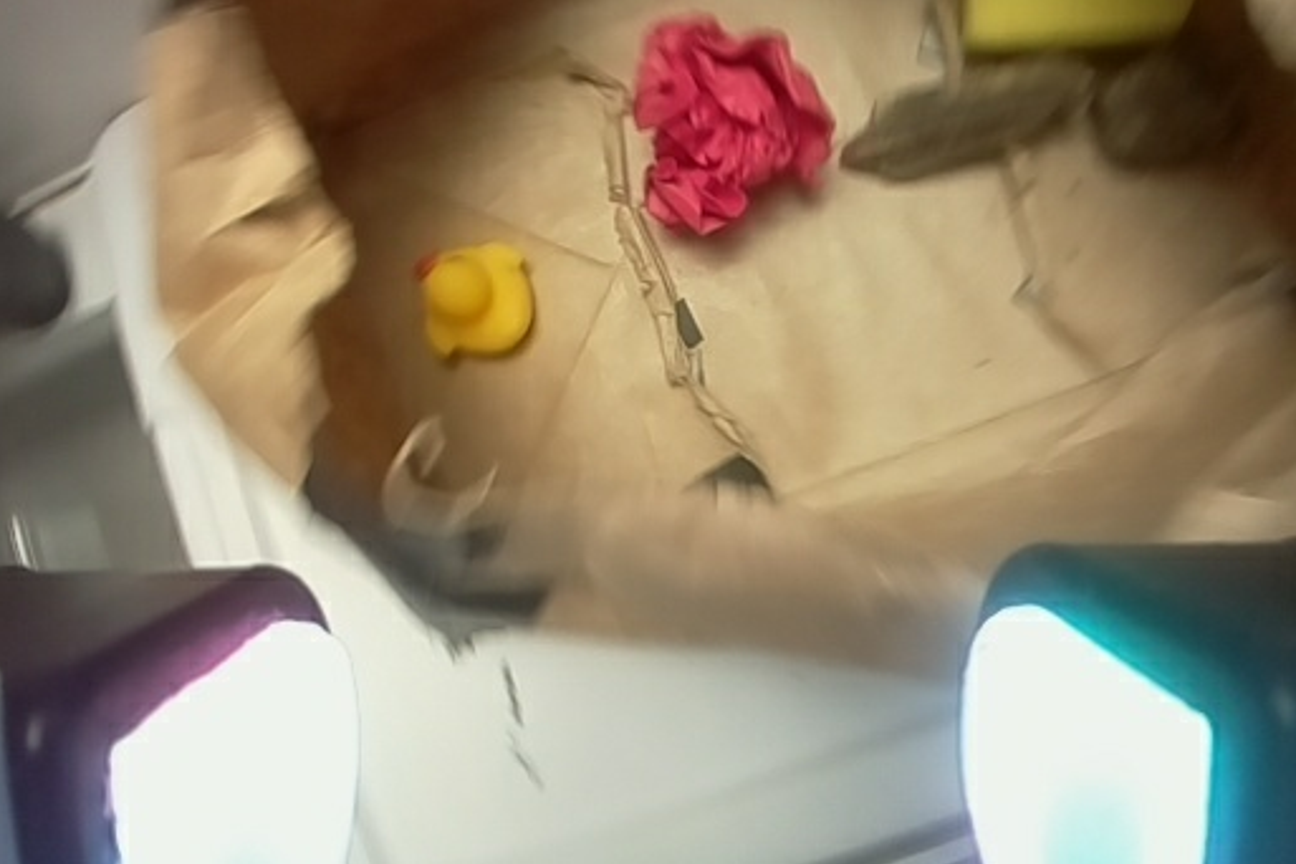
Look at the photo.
How wide should I open the fingers to get around the duck? Roughly is fine.
Answer: The real-world width of the duck is close to 3 centimetres.
